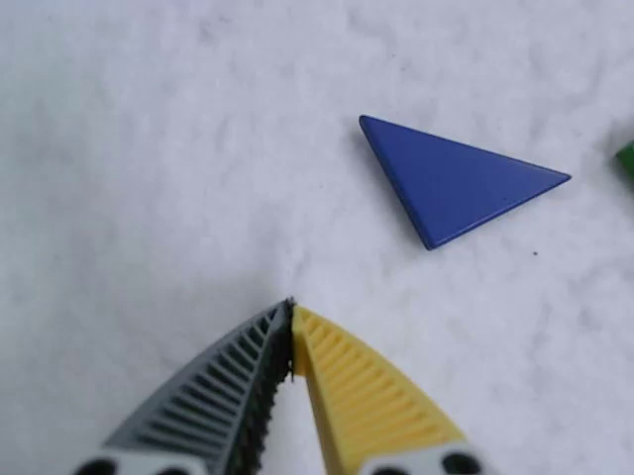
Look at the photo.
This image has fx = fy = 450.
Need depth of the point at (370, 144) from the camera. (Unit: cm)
13.8 centimetres.
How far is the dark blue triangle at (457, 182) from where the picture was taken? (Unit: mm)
Around 130 millimetres.
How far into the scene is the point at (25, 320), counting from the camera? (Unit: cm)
I'd estimate 14.3 centimetres.
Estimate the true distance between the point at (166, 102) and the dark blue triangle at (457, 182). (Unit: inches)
roughly 3.8 inches
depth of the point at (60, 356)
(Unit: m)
The depth is 0.140 metres.
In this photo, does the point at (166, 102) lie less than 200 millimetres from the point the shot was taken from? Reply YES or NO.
YES
